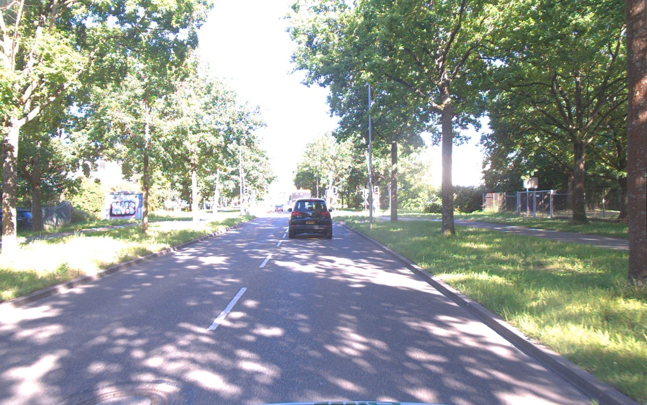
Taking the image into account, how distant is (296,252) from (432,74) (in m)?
8.26

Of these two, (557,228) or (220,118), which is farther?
(220,118)

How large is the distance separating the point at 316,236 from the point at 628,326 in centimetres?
1865

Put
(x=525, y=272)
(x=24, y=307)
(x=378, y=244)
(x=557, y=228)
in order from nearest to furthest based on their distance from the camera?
1. (x=24, y=307)
2. (x=525, y=272)
3. (x=378, y=244)
4. (x=557, y=228)

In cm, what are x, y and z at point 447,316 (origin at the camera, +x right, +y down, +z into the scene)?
(161, 150, 735)

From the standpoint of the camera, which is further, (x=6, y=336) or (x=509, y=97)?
(x=509, y=97)

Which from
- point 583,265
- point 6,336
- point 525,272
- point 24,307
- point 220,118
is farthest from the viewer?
point 220,118

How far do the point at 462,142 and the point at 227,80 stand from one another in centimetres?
1611

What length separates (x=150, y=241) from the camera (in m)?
20.1

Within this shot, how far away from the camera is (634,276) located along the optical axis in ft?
25.8

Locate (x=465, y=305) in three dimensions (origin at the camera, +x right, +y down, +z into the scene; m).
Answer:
(2.05, 1.52, 8.13)

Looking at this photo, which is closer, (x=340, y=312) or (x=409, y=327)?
(x=409, y=327)

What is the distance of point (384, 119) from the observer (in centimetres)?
2735

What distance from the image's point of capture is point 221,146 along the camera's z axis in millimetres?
37918

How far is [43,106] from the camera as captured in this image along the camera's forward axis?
44.9 ft

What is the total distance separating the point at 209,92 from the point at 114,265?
22479 mm

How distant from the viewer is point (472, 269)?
34.8 ft

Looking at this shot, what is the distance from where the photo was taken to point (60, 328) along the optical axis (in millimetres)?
7039

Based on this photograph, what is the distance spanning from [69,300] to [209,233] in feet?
57.4

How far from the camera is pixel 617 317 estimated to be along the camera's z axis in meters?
6.39

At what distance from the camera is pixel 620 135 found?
26.5 meters

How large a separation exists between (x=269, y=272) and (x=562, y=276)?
228 inches

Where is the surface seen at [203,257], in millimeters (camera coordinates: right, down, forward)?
(-3680, 1616, 15936)
